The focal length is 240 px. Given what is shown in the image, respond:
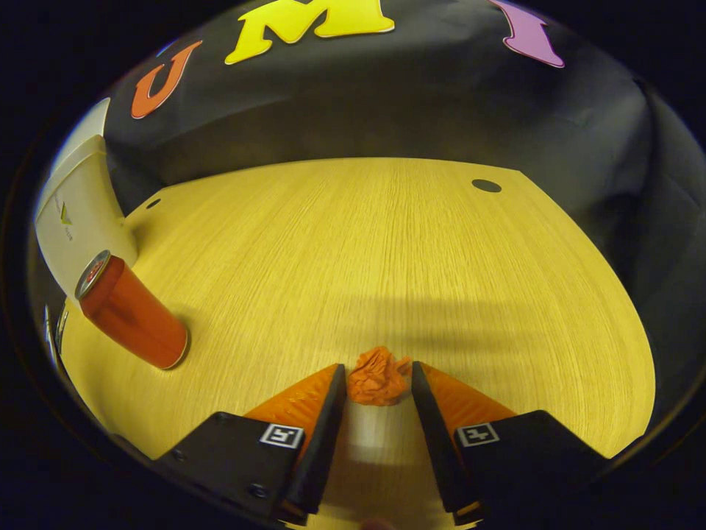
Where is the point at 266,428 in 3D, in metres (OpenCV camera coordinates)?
(-0.036, 0.070, 0.065)

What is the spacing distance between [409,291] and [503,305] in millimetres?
87

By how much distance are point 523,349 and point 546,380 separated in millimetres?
38

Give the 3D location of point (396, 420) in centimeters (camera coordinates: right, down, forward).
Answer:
(2.4, 11.2, 11.8)

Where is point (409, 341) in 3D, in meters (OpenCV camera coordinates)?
(0.042, 0.065, 0.164)

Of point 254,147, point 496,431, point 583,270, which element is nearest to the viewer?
point 496,431

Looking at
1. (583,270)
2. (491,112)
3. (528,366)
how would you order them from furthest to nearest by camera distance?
(491,112)
(583,270)
(528,366)

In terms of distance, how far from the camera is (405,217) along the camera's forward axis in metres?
0.29

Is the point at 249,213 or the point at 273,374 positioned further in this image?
the point at 249,213

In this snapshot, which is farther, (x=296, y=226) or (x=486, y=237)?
(x=296, y=226)

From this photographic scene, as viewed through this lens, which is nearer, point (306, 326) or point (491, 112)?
point (306, 326)

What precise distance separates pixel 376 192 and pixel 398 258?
0.17 meters

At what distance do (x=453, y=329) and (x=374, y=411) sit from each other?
0.306 feet

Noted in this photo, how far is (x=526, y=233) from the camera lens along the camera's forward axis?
247mm

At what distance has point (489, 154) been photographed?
1.385 feet

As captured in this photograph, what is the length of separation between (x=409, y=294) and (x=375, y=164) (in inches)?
14.55

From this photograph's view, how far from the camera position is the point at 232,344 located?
0.17 meters

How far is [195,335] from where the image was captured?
0.18 meters

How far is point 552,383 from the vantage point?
0.357 ft

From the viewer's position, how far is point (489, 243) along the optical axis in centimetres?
23.8

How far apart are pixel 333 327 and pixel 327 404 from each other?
8.8 cm

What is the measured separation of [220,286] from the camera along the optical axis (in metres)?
0.23

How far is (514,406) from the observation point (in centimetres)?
10.7
